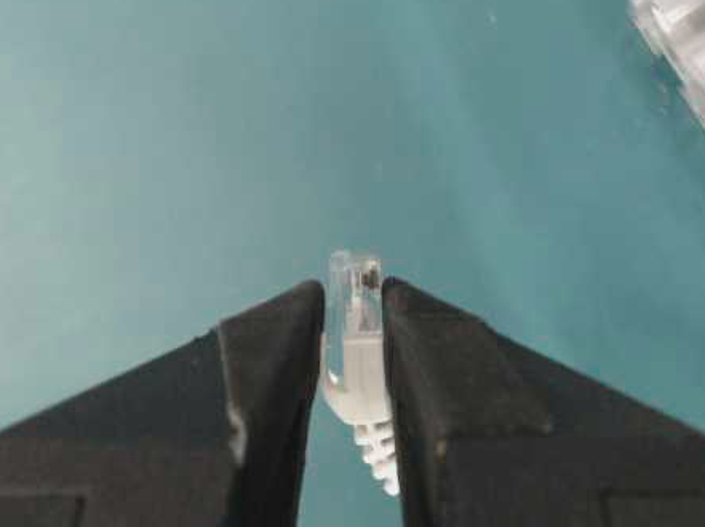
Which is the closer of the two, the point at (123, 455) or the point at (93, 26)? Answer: the point at (123, 455)
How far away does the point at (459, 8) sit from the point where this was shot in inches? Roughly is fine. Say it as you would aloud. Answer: nine inches
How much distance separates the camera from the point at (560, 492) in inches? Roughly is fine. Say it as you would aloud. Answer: three inches
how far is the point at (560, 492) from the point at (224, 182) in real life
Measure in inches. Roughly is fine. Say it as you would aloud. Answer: six inches
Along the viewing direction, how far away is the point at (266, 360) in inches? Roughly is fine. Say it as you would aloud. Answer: four inches
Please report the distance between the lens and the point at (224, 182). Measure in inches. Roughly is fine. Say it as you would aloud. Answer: nine inches
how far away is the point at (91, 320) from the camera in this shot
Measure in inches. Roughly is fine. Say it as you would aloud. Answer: nine inches
